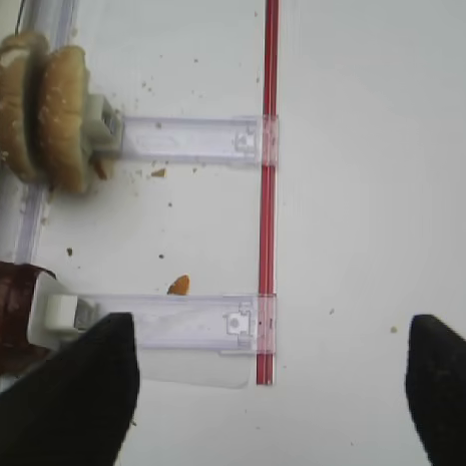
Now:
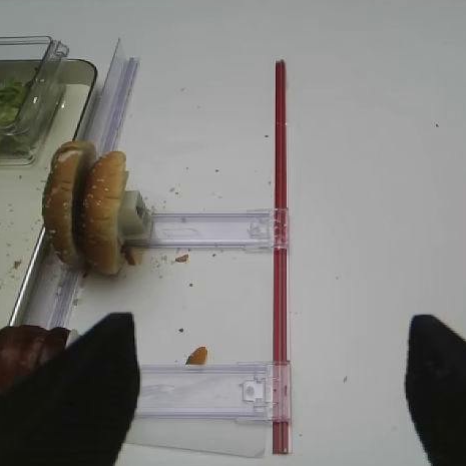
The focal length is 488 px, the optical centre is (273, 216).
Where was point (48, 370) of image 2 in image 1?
on the gripper
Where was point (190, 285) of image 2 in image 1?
[169, 204]
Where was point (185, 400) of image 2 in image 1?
[168, 330]
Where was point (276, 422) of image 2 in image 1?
[260, 354]
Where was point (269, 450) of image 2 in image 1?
[252, 381]
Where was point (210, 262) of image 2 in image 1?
[191, 178]
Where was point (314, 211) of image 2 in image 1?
[308, 120]
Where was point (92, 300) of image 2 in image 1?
[62, 218]
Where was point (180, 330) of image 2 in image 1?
[161, 256]
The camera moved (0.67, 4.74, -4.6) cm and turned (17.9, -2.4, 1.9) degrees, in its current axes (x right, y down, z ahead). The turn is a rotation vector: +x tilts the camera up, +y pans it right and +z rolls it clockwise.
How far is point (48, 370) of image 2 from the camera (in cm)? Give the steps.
In image 1: it moves with the camera, so can't triangulate
Depth by eye: about 8.9 cm
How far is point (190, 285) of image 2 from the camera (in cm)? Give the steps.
In image 1: (169, 204)
Lens distortion: small
With the camera's turn undone = (169, 204) rotated by (-17.9, 2.4, -1.9) degrees = (189, 363)
Disparity in y = 363 - 285 = 78 px
Pixels from centre = 363 - 216 = 147 px
Depth = (focal length * move down - pixels from centre * move ahead) / disparity = (488 * 4.74 - 147 * (-4.6)) / 78 = (2313.12 - (-676.2)) / 78 = 2989.32 / 78 = 38.3 cm
